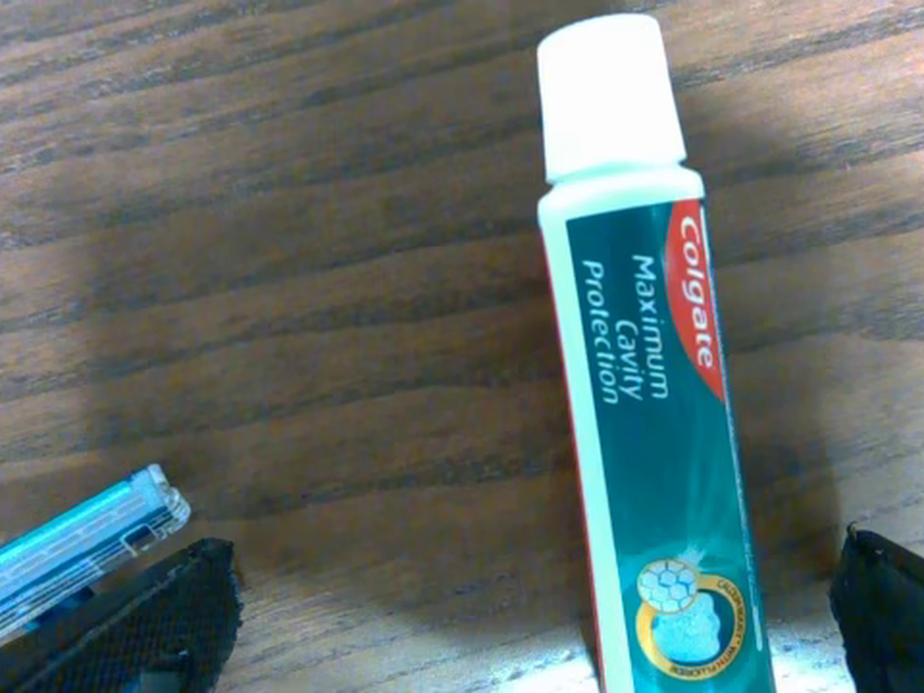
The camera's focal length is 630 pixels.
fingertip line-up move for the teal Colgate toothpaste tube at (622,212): right: 1.3 centimetres; up: 5.4 centimetres
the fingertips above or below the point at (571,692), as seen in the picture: above
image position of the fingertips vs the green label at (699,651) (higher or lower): higher
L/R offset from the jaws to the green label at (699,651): right: 2.4 centimetres
